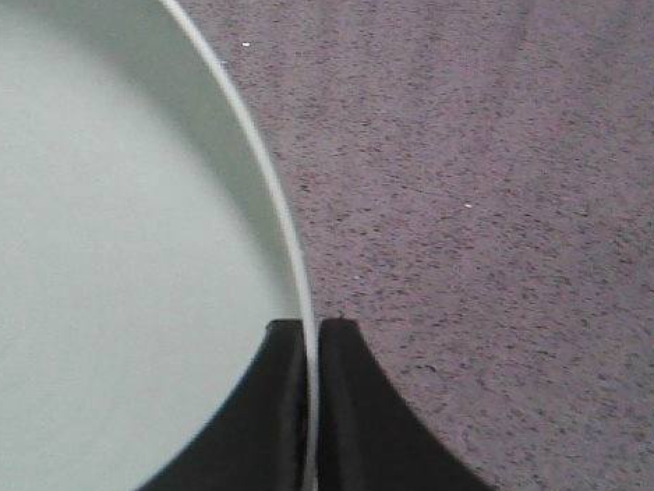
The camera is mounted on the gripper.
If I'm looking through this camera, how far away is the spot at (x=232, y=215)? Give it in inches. 5.3
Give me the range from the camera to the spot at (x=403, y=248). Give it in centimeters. 38.6
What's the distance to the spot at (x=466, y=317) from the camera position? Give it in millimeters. 358
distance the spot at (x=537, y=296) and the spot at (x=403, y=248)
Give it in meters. 0.075
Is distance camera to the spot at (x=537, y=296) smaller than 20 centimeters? No
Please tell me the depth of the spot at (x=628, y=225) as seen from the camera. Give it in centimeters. 41.9
